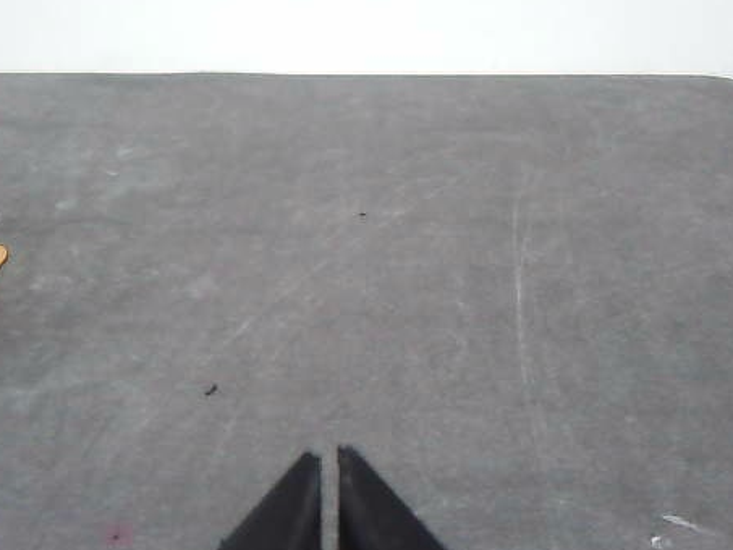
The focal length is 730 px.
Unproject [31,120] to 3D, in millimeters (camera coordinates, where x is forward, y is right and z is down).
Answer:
(568, -263, -121)

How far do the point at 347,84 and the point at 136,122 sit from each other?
0.644 feet

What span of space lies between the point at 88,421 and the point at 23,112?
1.276 ft

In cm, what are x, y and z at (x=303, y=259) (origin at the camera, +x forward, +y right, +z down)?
(40.3, -3.5, -0.9)

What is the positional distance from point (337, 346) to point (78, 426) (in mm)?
117

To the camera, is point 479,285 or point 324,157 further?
point 324,157

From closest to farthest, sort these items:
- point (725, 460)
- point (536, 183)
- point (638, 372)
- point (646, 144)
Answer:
point (725, 460), point (638, 372), point (536, 183), point (646, 144)

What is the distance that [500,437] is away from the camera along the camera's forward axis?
29.2cm

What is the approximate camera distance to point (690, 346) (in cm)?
34.8

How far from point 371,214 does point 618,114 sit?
27.9cm

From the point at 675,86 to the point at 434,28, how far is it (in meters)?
0.223

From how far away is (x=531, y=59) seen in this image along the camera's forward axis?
0.689 m

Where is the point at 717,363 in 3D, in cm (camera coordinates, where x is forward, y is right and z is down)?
(33.9, 15.8, 4.0)

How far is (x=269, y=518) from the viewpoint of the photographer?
9.7cm

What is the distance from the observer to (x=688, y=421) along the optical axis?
1.000 ft

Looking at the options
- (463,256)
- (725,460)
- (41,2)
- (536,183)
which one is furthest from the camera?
(41,2)

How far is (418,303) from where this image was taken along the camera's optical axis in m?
0.371

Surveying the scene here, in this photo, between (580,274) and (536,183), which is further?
(536,183)

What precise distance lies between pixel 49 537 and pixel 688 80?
66.7 centimetres

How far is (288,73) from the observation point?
0.690 m

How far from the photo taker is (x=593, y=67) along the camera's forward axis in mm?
695

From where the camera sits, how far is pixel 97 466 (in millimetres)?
269

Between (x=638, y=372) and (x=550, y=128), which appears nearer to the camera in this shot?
(x=638, y=372)
